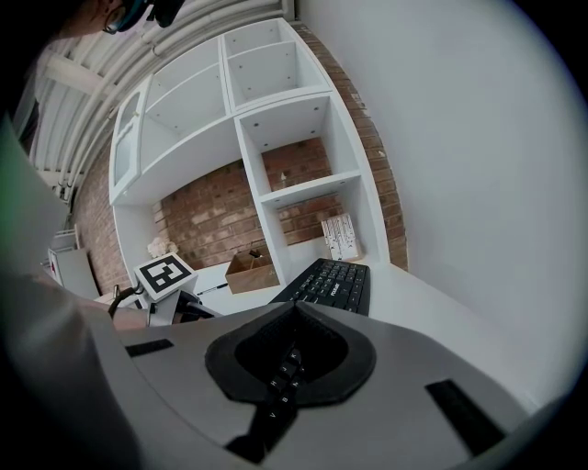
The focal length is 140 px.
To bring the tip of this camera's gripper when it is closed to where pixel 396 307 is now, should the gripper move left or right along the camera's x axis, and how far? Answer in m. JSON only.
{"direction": "right", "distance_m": 0.185}

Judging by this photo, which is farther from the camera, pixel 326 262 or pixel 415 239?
pixel 415 239

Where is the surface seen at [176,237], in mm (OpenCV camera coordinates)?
(-702, 21, 674)

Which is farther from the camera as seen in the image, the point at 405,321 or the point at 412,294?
the point at 412,294

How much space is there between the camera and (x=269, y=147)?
49.8cm

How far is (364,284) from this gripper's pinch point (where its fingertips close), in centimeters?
21.9

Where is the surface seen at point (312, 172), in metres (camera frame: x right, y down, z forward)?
(0.080, -0.285, 0.607)

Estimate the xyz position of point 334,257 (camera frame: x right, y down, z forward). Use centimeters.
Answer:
(12.1, 7.3, 41.5)

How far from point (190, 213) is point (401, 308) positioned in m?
0.922

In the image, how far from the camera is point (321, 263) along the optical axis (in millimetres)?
357

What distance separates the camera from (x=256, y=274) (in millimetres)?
416

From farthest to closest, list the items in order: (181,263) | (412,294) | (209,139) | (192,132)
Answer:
(192,132)
(209,139)
(412,294)
(181,263)

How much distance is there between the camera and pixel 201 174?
0.543m

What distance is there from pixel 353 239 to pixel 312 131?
1.398 feet

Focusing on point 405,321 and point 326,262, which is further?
point 326,262

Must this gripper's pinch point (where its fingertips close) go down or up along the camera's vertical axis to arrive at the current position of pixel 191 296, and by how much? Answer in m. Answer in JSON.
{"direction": "down", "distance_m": 0.021}

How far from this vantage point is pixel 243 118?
0.303 metres

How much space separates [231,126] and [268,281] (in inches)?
19.38

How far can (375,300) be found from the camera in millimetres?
234

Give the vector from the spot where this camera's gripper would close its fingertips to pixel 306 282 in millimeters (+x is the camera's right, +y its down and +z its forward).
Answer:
(30, 50, 178)

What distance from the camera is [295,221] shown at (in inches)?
25.23

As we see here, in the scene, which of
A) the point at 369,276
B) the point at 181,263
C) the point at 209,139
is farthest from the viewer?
the point at 209,139

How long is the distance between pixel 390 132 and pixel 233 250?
95.6 centimetres

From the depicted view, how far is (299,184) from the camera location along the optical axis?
0.319 meters

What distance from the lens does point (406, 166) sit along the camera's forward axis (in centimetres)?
48.4

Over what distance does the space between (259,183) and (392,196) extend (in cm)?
65.1

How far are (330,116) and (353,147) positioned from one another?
14.8cm
